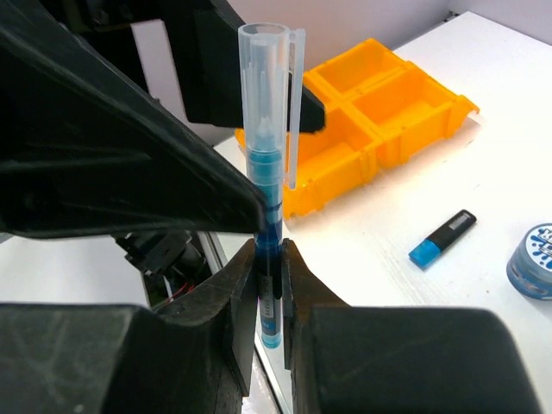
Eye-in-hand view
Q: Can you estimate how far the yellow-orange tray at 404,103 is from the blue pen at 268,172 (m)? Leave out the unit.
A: 0.591
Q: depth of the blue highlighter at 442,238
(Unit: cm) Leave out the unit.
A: 44.9
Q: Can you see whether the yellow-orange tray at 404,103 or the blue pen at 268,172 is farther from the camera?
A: yellow-orange tray
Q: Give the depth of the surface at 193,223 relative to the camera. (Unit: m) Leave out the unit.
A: 0.100
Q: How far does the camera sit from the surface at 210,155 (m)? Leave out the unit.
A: 0.090
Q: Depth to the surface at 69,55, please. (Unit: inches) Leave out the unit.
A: 3.2
